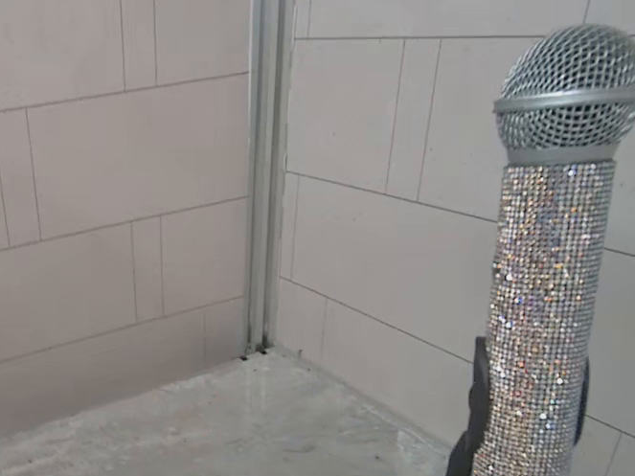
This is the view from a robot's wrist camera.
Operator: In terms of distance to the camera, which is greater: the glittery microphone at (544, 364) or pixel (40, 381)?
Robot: Pixel (40, 381)
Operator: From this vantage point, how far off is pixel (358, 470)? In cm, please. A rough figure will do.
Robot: Approx. 62 cm
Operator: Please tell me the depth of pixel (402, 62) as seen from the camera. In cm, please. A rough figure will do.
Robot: Approx. 67 cm
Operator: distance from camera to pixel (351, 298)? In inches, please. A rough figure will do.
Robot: Approx. 29 in
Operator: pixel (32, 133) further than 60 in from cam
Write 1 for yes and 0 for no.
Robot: 0
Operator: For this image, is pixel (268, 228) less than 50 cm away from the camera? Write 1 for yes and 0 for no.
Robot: 0
